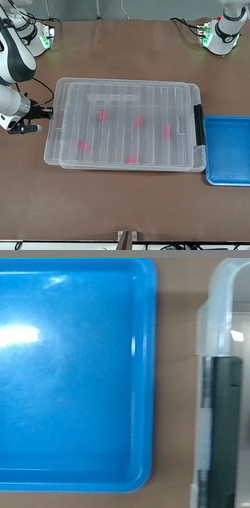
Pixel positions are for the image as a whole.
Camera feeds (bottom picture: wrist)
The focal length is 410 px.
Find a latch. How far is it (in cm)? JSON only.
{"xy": [223, 435], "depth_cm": 42.6}
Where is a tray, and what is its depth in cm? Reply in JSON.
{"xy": [57, 367], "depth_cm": 58.9}
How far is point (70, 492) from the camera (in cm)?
61.6
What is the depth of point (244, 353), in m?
0.578
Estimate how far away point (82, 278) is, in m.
0.571
